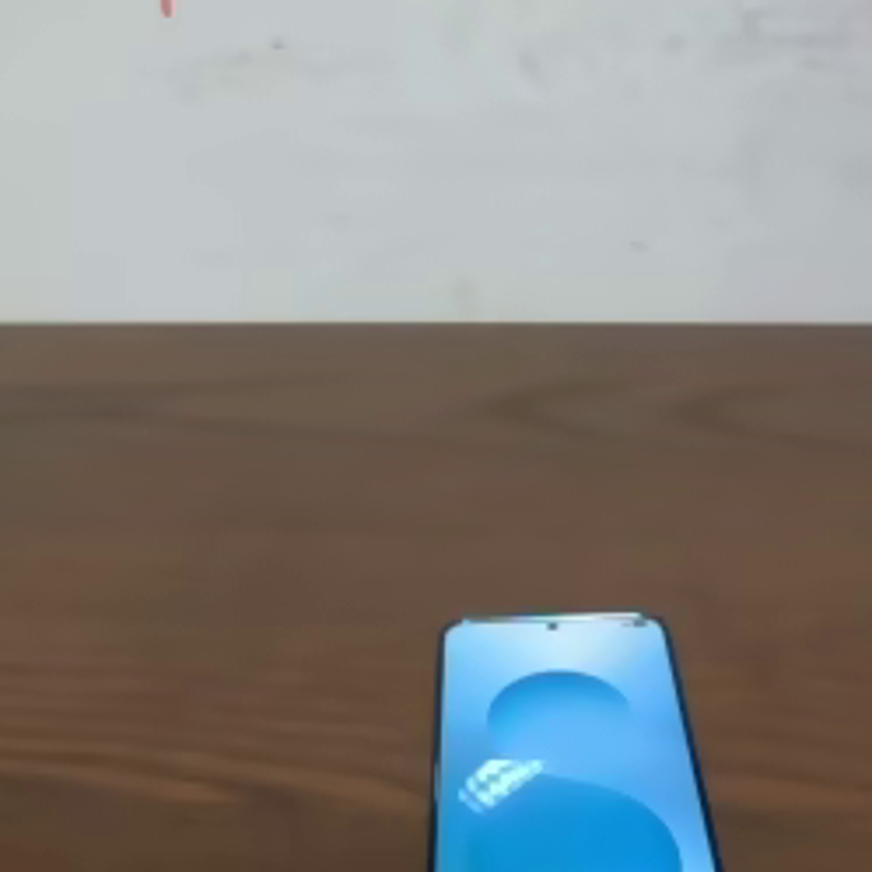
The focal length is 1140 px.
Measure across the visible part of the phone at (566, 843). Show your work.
Real size: about 7.4 cm
Endpoints: (432, 843), (716, 843)
Size in the image = 716 - 432 = 284 px
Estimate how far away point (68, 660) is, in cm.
38.4
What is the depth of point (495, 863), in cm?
29.2
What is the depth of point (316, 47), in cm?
54.7
